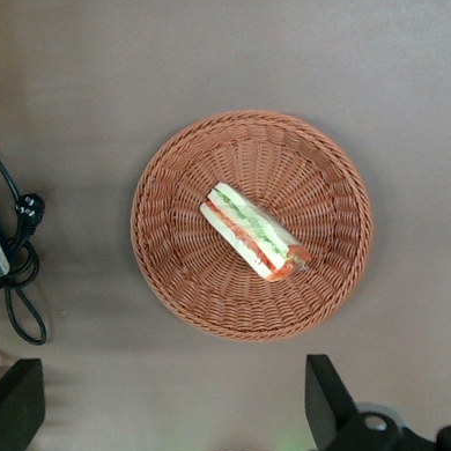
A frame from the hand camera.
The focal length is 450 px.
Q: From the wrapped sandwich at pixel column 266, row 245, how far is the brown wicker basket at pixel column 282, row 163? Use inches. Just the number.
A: 5.0
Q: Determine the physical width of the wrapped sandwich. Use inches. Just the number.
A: 2.1
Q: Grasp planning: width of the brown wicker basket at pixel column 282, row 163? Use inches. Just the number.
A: 11.5
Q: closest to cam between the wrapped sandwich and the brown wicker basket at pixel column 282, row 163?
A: wrapped sandwich
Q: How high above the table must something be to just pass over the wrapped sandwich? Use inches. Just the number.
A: 5.3
